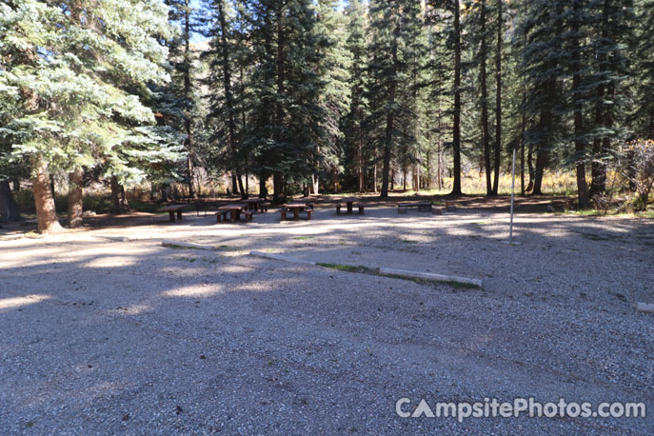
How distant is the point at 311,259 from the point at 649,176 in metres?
12.7

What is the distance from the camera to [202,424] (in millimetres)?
2289

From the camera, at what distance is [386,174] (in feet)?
69.0

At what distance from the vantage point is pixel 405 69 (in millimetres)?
19742

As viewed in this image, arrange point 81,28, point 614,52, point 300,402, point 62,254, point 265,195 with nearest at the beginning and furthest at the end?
point 300,402 → point 62,254 → point 81,28 → point 614,52 → point 265,195

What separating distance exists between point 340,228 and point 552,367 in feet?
25.1

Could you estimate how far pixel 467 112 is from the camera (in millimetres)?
25144

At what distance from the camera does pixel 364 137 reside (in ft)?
84.1

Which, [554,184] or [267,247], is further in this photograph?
[554,184]

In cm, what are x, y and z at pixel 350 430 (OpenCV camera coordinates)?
(17, 154, 221)

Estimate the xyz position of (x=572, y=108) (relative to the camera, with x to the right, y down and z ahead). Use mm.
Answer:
(10014, -4496, 12430)

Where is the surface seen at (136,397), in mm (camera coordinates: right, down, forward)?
(-1615, 1519, 2578)

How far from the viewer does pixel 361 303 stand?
175 inches

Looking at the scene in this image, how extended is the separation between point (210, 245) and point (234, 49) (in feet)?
48.5

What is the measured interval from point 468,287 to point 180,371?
4297 mm

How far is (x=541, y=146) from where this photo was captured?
1464 centimetres

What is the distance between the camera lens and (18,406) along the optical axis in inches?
98.2

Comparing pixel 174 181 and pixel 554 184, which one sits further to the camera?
pixel 554 184

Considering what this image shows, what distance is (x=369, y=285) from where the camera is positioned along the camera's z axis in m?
5.13

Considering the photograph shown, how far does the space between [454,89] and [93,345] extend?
21.0m

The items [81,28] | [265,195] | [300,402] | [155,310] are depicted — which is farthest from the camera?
[265,195]

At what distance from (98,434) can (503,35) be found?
25339 millimetres
